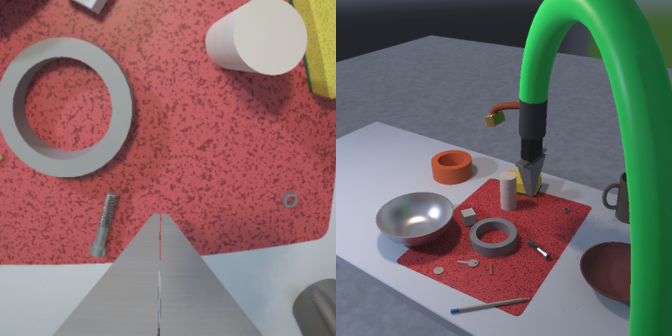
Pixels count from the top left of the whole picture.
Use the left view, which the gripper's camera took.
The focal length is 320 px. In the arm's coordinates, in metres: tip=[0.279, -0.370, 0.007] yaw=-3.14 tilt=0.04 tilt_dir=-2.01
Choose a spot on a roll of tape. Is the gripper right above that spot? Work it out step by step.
Roll of tape: at (20, 124)
Spot straight below the gripper: (159, 164)
Gap right in the picture ≈ -0.108 m
Gap up in the picture ≈ 0.038 m
Picture right, in the arm's axes = (cos(yaw), sin(yaw)) = (cos(-3.14), sin(-3.14)) = (-1.000, -0.002)
Picture up, in the arm's axes = (-sin(yaw), cos(yaw)) = (0.002, -1.000)
Move = gap right * picture right + gap up * picture up = -0.108 * (-1.000, -0.002) + 0.038 * (0.002, -1.000) = (0.108, -0.038) m
New position = tip + move = (0.279, -0.370) + (0.108, -0.038) = (0.387, -0.408) m
Length of the move = sqrt(0.108^2 + (-0.038)^2) = 0.114 m
Lined up (within 0.02 m)? 0.114 >= 0.02, so no
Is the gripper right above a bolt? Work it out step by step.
Bolt: at (104, 225)
Spot straight below the gripper: (159, 164)
Gap right in the picture ≈ -0.046 m
Gap up in the picture ≈ -0.050 m
Picture right, in the arm's axes = (cos(yaw), sin(yaw)) = (cos(-3.14), sin(-3.14)) = (-1.000, -0.002)
Picture up, in the arm's axes = (-sin(yaw), cos(yaw)) = (0.002, -1.000)
Move = gap right * picture right + gap up * picture up = -0.046 * (-1.000, -0.002) + (-0.050) * (0.002, -1.000) = (0.046, 0.050) m
New position = tip + move = (0.279, -0.370) + (0.046, 0.050) = (0.325, -0.320) m
Length of the move = sqrt(0.046^2 + 0.050^2) = 0.068 m
Lined up (within 0.02 m)? 0.068 >= 0.02, so no
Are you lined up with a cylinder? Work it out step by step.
Cylinder: at (259, 37)
Spot straight below the gripper: (159, 164)
Gap right in the picture ≈ 0.047 m
Gap up in the picture ≈ 0.096 m
Picture right, in the arm's axes = (cos(yaw), sin(yaw)) = (cos(-3.14), sin(-3.14)) = (-1.000, -0.002)
Picture up, in the arm's axes = (-sin(yaw), cos(yaw)) = (0.002, -1.000)
Move = gap right * picture right + gap up * picture up = 0.047 * (-1.000, -0.002) + 0.096 * (0.002, -1.000) = (-0.047, -0.096) m
New position = tip + move = (0.279, -0.370) + (-0.047, -0.096) = (0.232, -0.466) m
Length of the move = sqrt((-0.047)^2 + (-0.096)^2) = 0.107 m
Lined up (within 0.02 m)? 0.107 >= 0.02, so no
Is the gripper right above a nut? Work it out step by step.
Nut: at (292, 201)
Spot straight below the gripper: (159, 164)
Gap right in the picture ≈ 0.119 m
Gap up in the picture ≈ -0.033 m
Picture right, in the arm's axes = (cos(yaw), sin(yaw)) = (cos(-3.14), sin(-3.14)) = (-1.000, -0.002)
Picture up, in the arm's axes = (-sin(yaw), cos(yaw)) = (0.002, -1.000)
Move = gap right * picture right + gap up * picture up = 0.119 * (-1.000, -0.002) + (-0.033) * (0.002, -1.000) = (-0.119, 0.033) m
New position = tip + move = (0.279, -0.370) + (-0.119, 0.033) = (0.160, -0.337) m
Length of the move = sqrt((-0.119)^2 + 0.033^2) = 0.123 m
Lined up (within 0.02 m)? 0.123 >= 0.02, so no
